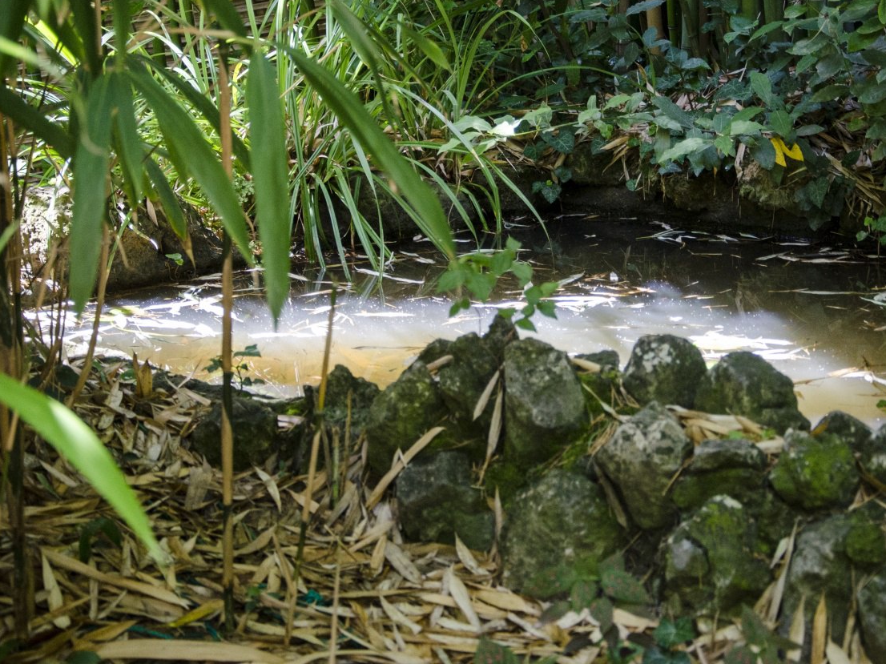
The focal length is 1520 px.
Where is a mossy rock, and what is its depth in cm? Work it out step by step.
Position in the image: (540, 401)
Endpoints: (537, 340), (543, 460)
Span in pixels = √((543 − 537)² + (460 − 340)²) = 120 px
Actual span ≈ 19.5 cm
Distance = focal length × actual span ÷ span in pixels = 1520 × 19.5 ÷ 120 = 247.0 cm
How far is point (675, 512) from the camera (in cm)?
232.5
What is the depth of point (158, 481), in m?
2.53
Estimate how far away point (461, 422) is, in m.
2.55
